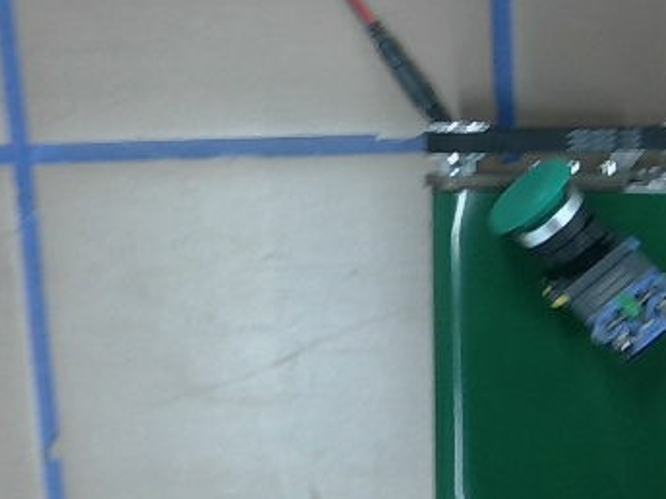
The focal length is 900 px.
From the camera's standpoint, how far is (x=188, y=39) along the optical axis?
17.23 inches

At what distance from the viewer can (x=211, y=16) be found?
434mm

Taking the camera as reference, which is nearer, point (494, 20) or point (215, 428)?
point (494, 20)

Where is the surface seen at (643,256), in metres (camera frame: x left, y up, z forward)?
(-0.125, -0.003, 0.352)

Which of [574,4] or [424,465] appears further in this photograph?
[424,465]

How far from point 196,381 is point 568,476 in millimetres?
194

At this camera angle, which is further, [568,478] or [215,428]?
[215,428]

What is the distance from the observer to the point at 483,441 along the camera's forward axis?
1.238 feet

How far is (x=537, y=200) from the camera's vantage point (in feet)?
1.114

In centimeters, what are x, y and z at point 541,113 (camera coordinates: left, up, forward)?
(-10.0, 6.5, 42.1)

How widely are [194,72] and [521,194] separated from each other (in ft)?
0.591

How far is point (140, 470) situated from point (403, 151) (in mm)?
214

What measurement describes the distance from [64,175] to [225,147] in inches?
3.20

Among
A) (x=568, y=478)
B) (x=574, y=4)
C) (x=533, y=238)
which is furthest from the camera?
(x=574, y=4)

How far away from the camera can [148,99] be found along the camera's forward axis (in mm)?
445

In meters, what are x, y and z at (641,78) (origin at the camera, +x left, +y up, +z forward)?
(-0.146, 0.081, 0.413)

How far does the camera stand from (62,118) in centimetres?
45.3

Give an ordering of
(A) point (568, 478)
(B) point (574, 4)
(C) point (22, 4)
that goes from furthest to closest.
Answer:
(C) point (22, 4)
(B) point (574, 4)
(A) point (568, 478)

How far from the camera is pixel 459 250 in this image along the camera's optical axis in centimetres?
36.6

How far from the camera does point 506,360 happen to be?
37.2 cm

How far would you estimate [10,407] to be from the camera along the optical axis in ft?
1.584

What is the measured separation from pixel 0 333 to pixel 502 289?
26.2 cm

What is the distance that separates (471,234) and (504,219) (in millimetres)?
17
